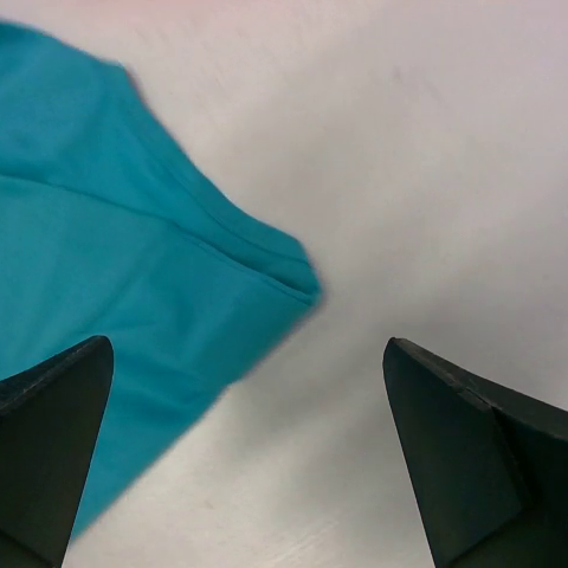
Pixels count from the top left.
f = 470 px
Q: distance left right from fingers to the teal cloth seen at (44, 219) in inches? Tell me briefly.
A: Maybe 4.8 inches to the left.
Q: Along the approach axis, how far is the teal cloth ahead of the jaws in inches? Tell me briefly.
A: Still 5.2 inches.
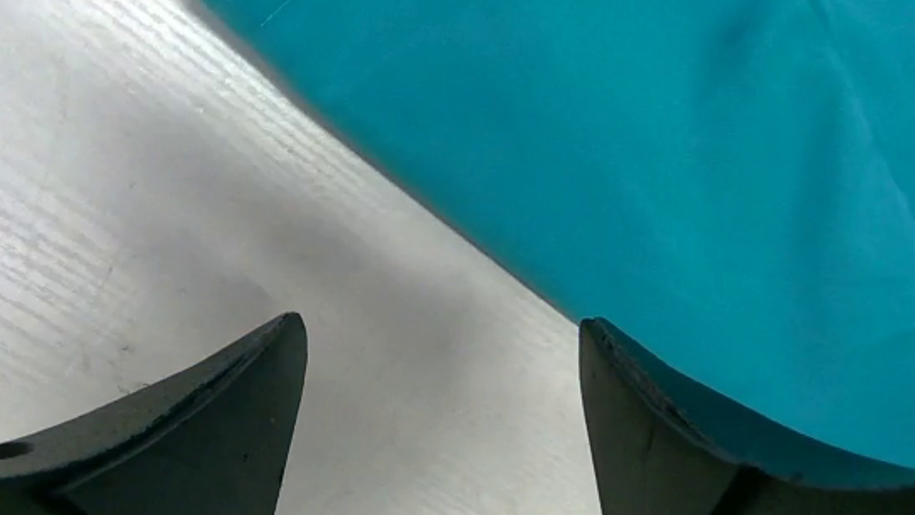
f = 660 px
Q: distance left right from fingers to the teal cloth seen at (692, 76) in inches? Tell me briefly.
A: Maybe 3.0 inches to the right.
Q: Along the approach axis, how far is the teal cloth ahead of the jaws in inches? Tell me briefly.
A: Still 3.7 inches.
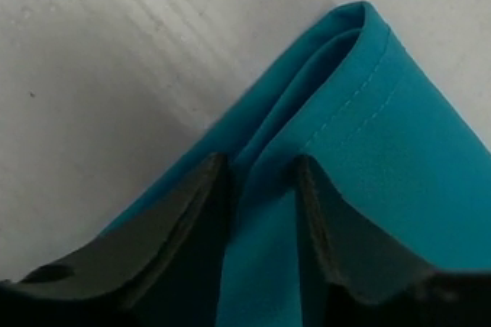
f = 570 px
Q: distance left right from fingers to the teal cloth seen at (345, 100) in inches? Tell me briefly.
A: Maybe 0.9 inches to the right.
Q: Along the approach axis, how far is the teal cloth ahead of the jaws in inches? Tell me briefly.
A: Still 0.8 inches.
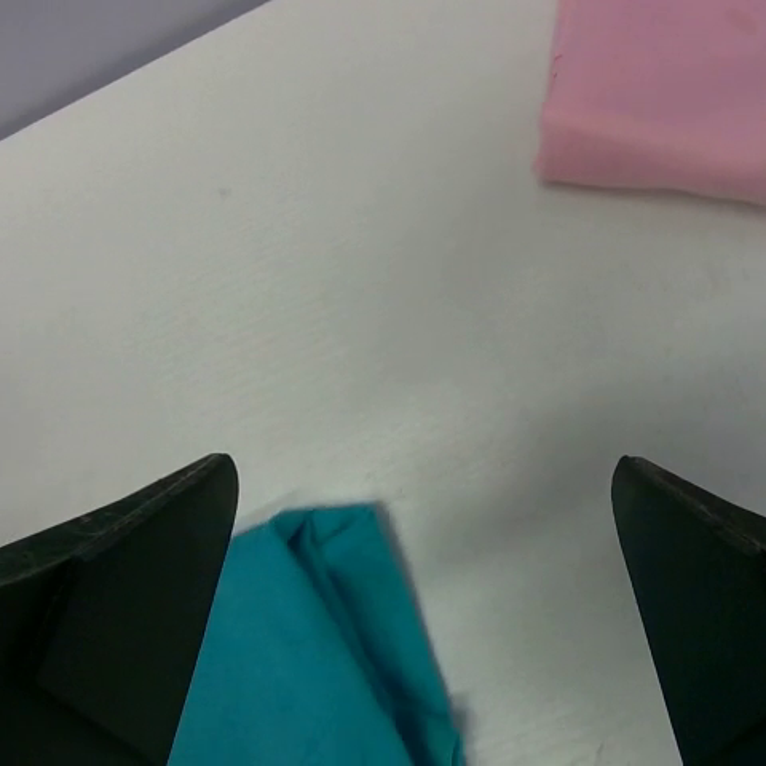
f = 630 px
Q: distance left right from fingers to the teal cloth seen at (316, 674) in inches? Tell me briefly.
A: Maybe 1.7 inches to the left.
